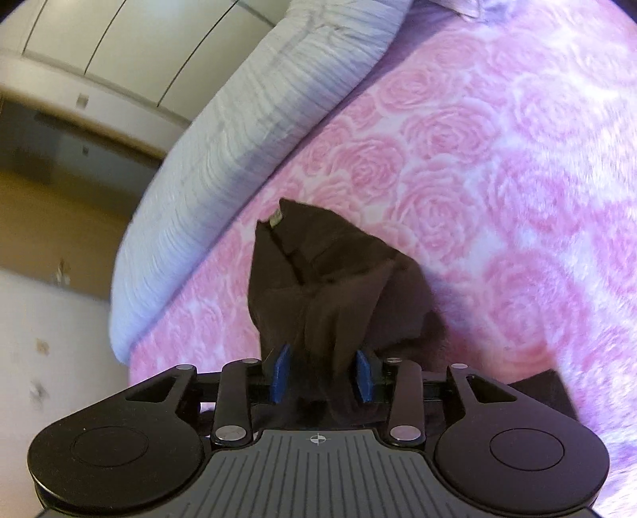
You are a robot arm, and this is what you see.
Quick one: depth of the ribbed grey pillow near (238, 159)?
[1] 105.8 cm
[2] 51.9 cm
Answer:
2
depth of the rose-patterned bedspread near (457, 179)
[1] 8.6 cm
[2] 4.6 cm
[3] 15.8 cm
[4] 29.3 cm
Answer:
4
Ranking the spot at pixel (133, 125) and the spot at pixel (226, 176) by distance from the camera, which comes out farther?
[1] the spot at pixel (226, 176)
[2] the spot at pixel (133, 125)
Answer:
2
